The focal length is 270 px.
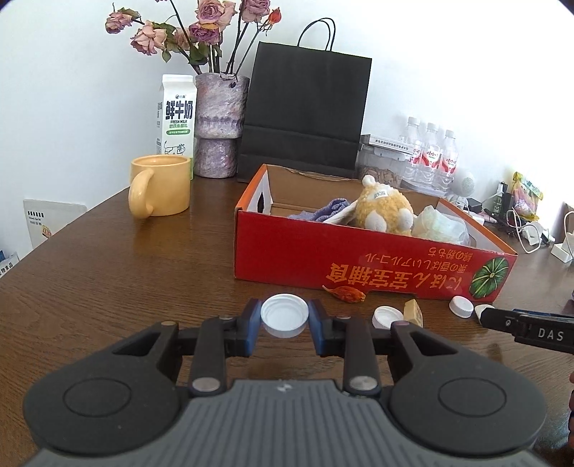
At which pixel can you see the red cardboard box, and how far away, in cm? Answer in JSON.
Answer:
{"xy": [359, 259], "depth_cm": 23.3}

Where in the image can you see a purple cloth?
(330, 212)

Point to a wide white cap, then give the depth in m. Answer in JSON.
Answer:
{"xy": [284, 315], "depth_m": 0.137}

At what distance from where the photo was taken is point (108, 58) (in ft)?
1.719

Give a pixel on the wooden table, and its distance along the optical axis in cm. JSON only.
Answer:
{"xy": [108, 273], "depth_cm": 22.4}

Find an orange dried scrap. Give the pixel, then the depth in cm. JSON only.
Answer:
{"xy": [346, 294], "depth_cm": 23.9}

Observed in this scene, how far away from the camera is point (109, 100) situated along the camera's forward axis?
22.91 inches

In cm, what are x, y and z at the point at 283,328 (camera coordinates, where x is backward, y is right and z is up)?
(-13.1, -0.1, -4.5)

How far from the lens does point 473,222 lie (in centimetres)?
32.9

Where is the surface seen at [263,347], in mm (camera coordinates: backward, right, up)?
(-182, -16, -77)

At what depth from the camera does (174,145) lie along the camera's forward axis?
49.4 cm

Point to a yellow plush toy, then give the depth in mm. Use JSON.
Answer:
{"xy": [382, 208], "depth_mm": 220}

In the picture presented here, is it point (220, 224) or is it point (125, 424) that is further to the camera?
point (220, 224)

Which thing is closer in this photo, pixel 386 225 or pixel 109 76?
pixel 386 225

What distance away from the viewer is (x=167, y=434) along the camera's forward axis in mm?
40

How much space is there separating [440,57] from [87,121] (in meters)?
1.064

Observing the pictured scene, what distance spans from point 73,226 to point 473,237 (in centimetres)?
57.7

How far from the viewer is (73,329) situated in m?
0.153

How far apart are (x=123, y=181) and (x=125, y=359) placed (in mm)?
794

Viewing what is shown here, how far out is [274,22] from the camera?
0.351 metres

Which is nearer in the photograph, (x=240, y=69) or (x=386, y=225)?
(x=386, y=225)

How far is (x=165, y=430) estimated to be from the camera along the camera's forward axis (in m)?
0.041

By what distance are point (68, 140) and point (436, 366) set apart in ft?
3.321
